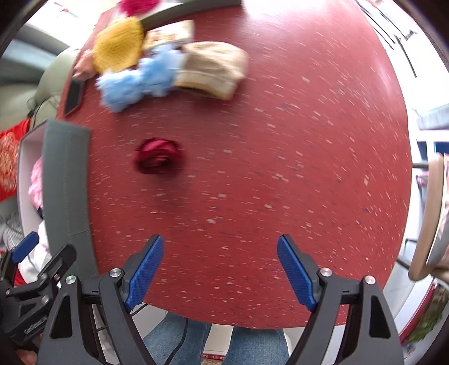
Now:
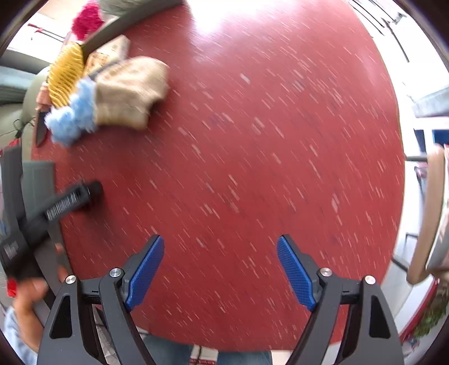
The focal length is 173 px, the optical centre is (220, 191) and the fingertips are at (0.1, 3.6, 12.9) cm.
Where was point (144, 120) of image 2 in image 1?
[230, 93]
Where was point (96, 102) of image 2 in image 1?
[184, 67]
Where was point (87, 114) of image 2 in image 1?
[158, 79]
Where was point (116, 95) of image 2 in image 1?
[210, 65]
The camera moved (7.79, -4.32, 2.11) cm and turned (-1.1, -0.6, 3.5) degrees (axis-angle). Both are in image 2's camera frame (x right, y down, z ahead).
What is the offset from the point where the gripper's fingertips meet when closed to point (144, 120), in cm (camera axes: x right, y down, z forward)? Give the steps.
Match in image 1: (230, 93)
Lens distortion: too large to triangulate
Estimated depth ≈ 14.7 cm
Right of the camera ≈ -7.4 cm
Down from the camera ≈ -6.9 cm
Offset = (right, down, depth) - fingertips = (-7.4, -6.9, 14.7) - (0.1, 3.6, 12.9) = (-7.5, -10.5, 1.8) cm
Between the fingers? no
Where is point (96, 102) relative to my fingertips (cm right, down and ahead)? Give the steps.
Match in image 1: (184, 67)
Lens distortion: too large to triangulate
Estimated depth ≈ 11.7 cm
Right of the camera ≈ -11.8 cm
Down from the camera ≈ -8.5 cm
Offset = (right, down, depth) - fingertips = (-11.8, -8.5, 11.7) - (0.1, 3.6, 12.9) = (-11.9, -12.1, -1.2) cm
Between the fingers? no
